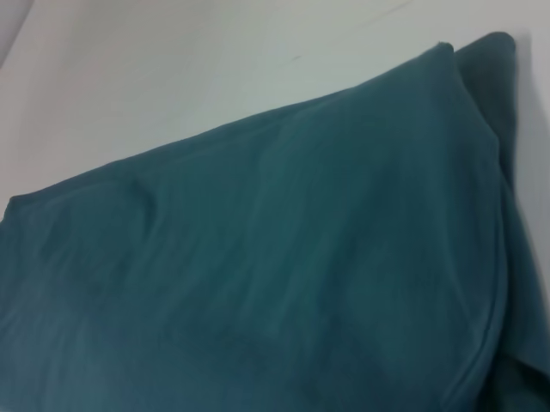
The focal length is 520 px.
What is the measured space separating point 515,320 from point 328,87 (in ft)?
0.667

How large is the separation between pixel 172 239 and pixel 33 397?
0.518 feet

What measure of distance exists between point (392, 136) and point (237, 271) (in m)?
0.121

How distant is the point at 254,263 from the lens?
31.0 centimetres

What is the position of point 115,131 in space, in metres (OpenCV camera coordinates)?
(-0.166, -0.077, 0.528)

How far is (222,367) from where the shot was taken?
28.7cm

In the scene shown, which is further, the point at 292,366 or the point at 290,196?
the point at 290,196

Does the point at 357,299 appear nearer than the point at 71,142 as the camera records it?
Yes

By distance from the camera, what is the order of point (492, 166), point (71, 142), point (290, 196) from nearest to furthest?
point (492, 166)
point (290, 196)
point (71, 142)

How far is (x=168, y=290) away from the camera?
351 millimetres

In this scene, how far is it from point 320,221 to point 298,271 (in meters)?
0.032

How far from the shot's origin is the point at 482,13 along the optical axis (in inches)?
11.86

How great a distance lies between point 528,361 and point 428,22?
21.5 centimetres

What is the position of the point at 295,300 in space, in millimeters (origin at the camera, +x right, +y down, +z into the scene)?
(8, 49, 276)

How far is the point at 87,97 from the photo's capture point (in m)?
0.624

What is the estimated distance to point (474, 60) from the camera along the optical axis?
0.919 feet

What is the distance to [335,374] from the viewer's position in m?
0.242

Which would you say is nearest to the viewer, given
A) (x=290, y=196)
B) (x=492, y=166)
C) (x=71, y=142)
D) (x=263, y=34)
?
(x=492, y=166)

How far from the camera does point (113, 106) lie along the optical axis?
56.5 cm

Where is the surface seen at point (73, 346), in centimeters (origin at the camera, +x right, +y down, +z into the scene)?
(-15.3, 10.3, 39.0)

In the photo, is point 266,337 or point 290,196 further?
point 290,196

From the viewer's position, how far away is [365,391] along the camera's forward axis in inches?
9.01

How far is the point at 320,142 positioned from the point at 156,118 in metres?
0.216
